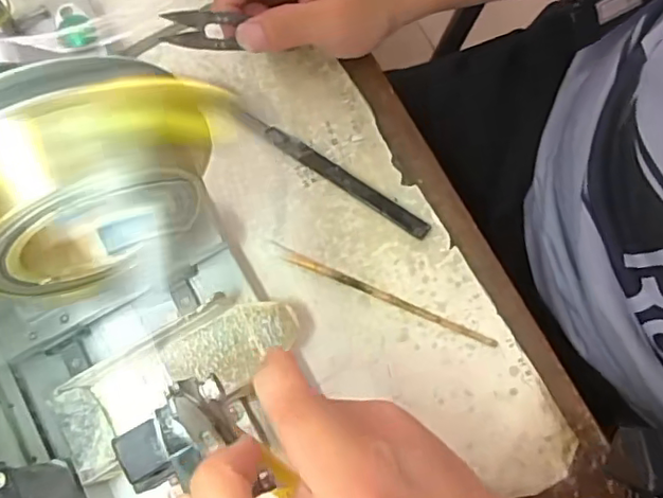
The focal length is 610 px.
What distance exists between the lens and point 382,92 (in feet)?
1.383

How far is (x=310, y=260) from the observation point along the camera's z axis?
1.287 feet

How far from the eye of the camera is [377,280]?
0.387 m

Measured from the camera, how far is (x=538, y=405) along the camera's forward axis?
36.2 centimetres

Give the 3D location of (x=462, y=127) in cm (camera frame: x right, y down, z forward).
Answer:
(10.9, -10.1, 50.6)

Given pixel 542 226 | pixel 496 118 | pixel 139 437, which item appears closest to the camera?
pixel 139 437

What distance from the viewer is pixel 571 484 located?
1.159 feet

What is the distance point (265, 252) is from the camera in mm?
396

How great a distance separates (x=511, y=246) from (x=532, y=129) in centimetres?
9.6

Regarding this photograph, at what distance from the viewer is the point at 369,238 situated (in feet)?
1.296

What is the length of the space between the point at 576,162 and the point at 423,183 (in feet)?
0.336

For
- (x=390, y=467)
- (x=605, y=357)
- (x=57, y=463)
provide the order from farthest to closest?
(x=605, y=357) > (x=57, y=463) > (x=390, y=467)

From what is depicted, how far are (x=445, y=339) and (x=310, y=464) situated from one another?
0.183 metres

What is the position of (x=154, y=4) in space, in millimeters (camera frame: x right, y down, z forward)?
(-133, -183, 456)

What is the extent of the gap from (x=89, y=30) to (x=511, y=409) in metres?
0.349

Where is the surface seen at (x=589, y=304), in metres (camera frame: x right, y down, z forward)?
(0.171, 0.037, 0.402)

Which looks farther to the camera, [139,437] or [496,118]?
[496,118]

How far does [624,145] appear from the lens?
0.356 metres

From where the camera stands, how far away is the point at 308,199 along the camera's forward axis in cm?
40.4

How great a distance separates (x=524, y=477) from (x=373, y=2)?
299mm

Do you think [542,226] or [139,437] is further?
[542,226]

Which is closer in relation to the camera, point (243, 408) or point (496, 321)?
point (243, 408)

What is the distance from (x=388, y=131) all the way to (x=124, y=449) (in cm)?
26.1
